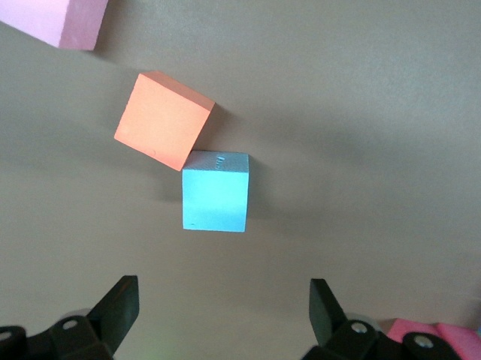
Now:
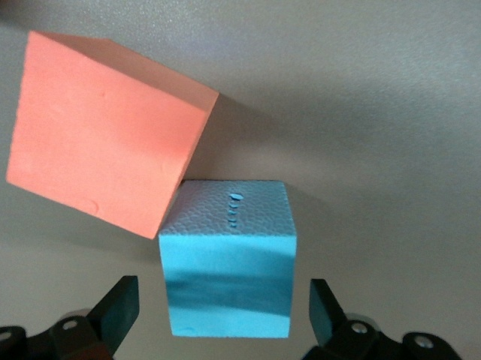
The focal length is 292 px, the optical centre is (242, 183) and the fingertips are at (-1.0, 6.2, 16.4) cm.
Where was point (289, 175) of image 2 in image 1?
[251, 150]
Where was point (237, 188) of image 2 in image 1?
[221, 155]
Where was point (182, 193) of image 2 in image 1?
[193, 155]
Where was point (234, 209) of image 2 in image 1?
[219, 163]
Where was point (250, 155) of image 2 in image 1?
[230, 138]
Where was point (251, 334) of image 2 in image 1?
[225, 228]
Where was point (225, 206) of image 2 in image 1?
[215, 161]
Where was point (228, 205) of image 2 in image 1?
[216, 161]
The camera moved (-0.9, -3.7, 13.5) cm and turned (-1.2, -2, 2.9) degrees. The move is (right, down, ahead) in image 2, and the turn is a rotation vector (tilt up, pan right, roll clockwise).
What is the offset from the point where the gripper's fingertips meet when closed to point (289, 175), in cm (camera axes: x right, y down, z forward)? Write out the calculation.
In image 1: (251, 150)
Lens distortion: small
Without the rotation = (251, 150) rotated by (1.2, 2, -2.9) degrees = (259, 143)
Parallax in y = 143 - 175 = -32 px
Pixels from centre = 143 - 183 = -40 px
Depth = (focal length · move down - pixels from centre · move ahead) / parallax = (292 · (-3.7) - (-40) · 13.5) / (-32) = (-1080.4 - (-540)) / (-32) = -540.4 / (-32) = 16.9 cm
Right of the camera = (x - centre x) · depth / focal length = (289 - 242) · 16.9 / 292 = 2.7 cm
Down from the camera = (y - centre y) · depth / focal length = (175 - 183) · 16.9 / 292 = -0.5 cm
Offset = (right, down, depth) - fingertips = (2.7, -0.5, 16.9) - (-1.0, 6.2, 16.4) = (3.7, -6.7, 0.5) cm
If I closed now, would that point be between the fingertips? no
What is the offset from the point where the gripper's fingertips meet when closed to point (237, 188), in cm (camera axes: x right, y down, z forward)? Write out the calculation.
In image 1: (221, 155)
Lens distortion: small
Without the rotation = (221, 155) rotated by (1.2, 2, -2.9) degrees = (230, 150)
Parallax in y = 150 - 188 = -38 px
Pixels from centre = 150 - 183 = -33 px
Depth = (focal length · move down - pixels from centre · move ahead) / parallax = (292 · (-3.7) - (-33) · 13.5) / (-38) = (-1080.4 - (-445.5)) / (-38) = -634.9 / (-38) = 16.7 cm
Right of the camera = (x - centre x) · depth / focal length = (237 - 242) · 16.7 / 292 = -0.3 cm
Down from the camera = (y - centre y) · depth / focal length = (188 - 183) · 16.7 / 292 = 0.3 cm
Offset = (right, down, depth) - fingertips = (-0.3, 0.3, 16.7) - (-1.0, 6.2, 16.4) = (0.7, -5.9, 0.3) cm
If I closed now, would that point be between the fingertips? no
